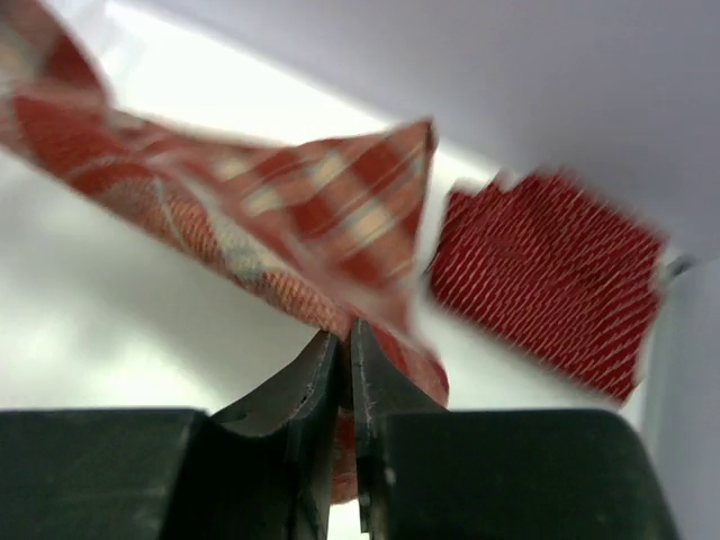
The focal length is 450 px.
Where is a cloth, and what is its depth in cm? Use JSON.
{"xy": [541, 263], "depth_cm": 49.8}
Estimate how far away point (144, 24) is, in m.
0.592
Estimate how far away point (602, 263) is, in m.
0.502
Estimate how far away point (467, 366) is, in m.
0.480
